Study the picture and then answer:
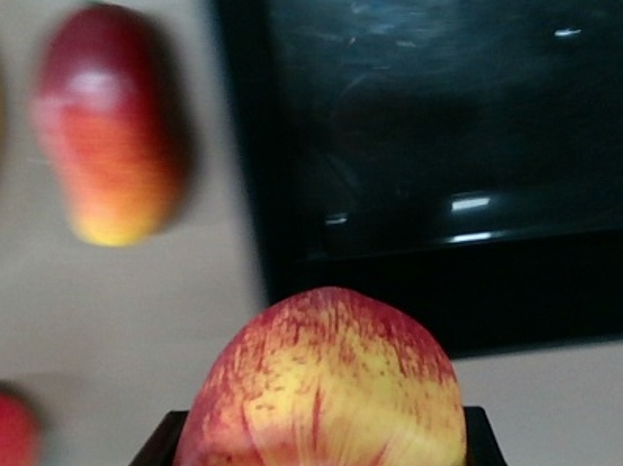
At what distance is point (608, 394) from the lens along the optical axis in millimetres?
371

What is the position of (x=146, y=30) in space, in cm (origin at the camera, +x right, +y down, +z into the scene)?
(-7.9, -9.7, 29.3)

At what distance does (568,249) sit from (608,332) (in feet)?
0.251

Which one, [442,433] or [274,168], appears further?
[274,168]

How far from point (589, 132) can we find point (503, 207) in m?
0.061

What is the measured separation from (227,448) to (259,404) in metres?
0.011

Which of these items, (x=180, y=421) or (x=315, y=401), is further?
(x=180, y=421)

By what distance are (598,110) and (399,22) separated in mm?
115

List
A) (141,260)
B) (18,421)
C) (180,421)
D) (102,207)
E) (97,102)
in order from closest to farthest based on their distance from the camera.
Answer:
(180,421), (97,102), (102,207), (141,260), (18,421)

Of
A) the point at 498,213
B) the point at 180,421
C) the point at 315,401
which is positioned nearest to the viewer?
the point at 315,401

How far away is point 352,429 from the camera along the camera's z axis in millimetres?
128

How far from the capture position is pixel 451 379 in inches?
5.91

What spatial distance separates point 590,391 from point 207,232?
0.256 meters

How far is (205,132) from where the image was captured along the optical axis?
1.086 feet

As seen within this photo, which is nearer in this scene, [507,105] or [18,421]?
[507,105]

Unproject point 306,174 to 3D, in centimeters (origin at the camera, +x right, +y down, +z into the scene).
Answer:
(-0.3, -3.2, 33.3)

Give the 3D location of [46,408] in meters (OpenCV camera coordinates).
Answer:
(-0.171, 0.114, 0.412)

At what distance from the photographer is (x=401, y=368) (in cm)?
14.1

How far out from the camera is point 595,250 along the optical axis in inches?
12.42

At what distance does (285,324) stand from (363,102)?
192 millimetres

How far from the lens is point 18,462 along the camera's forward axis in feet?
1.253

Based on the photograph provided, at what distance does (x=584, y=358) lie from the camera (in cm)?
36.3

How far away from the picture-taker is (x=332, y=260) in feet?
1.151
